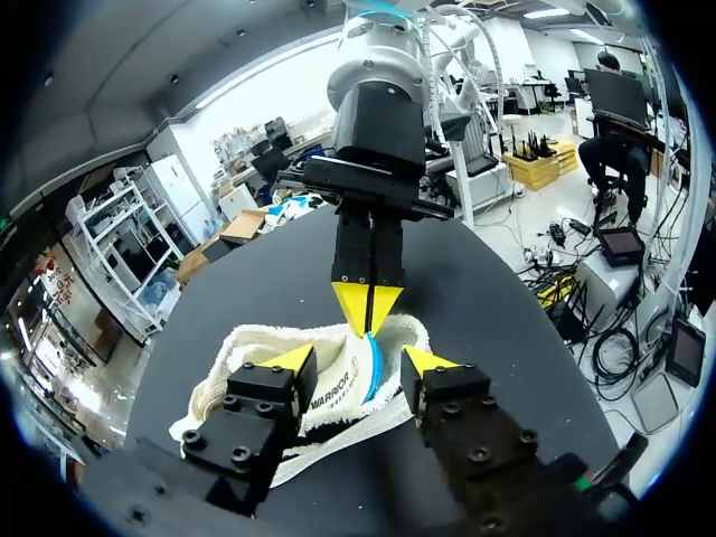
Which is closer to where the photo was taken from, point (300, 135) or the insole near (374, 376)?
Answer: the insole near (374, 376)
Tell me how far it is between the insole near (374, 376) and point (214, 114). (Unit: metres)
Answer: 5.24 meters
Let me know how far beyond the shoe near (256, 348) point (454, 330) sits along the viewing direction. (Unit: metres)
Answer: 0.07 meters
